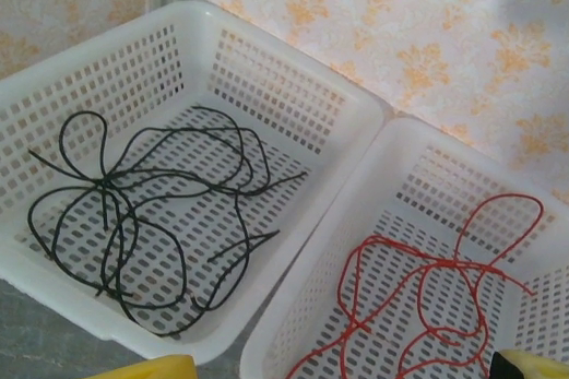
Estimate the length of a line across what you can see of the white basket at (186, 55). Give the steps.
Real span: about 26.4 cm
Opposite edges: (13, 76), (294, 256)
Span in pixels = sqrt((294 - 13)^2 + (256 - 76)^2) = 334 px
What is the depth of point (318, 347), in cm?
38.7
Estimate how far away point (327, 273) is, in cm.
39.2
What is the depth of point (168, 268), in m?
0.390
